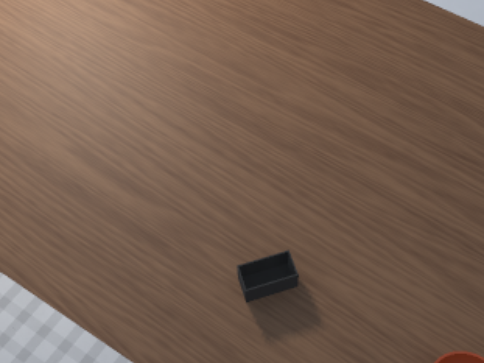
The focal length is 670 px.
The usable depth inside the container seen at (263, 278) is 1.3 inches.
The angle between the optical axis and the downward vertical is 33°.
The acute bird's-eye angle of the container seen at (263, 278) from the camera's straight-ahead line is 77°.
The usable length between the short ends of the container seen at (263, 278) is 2.6 inches.
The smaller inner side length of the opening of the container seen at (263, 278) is 1.3 inches.
